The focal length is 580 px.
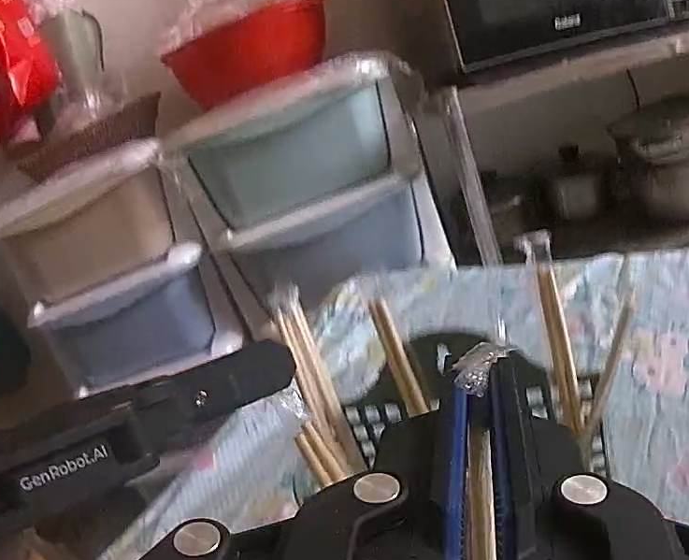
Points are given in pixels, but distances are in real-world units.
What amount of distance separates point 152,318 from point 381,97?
1.614 ft

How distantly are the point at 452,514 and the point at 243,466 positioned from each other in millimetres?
502

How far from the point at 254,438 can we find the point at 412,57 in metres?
0.73

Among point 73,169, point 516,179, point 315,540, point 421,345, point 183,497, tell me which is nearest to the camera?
point 315,540

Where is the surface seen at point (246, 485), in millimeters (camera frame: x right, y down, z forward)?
(-99, 191, 513)

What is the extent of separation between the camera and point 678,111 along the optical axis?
2.894 feet

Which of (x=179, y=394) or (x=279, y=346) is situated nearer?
(x=179, y=394)

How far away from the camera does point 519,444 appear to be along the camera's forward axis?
9.0 centimetres

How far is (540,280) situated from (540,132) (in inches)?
37.93

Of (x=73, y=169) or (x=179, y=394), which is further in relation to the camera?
(x=73, y=169)

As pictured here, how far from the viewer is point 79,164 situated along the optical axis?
0.81m

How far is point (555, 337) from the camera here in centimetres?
29.4

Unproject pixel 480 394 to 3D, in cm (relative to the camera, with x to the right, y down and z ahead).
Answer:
(2.7, 2.4, 11.4)

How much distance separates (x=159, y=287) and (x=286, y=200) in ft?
0.79

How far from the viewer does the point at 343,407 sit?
0.37 m

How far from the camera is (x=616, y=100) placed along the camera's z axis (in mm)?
1152

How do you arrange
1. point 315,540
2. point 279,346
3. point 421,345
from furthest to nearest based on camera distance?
point 421,345, point 279,346, point 315,540

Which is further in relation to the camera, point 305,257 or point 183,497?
point 305,257

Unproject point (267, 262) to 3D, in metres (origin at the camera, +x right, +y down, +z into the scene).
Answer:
(-0.117, -0.026, 0.866)

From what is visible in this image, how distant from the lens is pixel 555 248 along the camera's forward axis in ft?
3.35

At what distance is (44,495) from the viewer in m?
0.12

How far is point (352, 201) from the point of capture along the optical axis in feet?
2.67

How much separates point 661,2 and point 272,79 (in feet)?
2.10
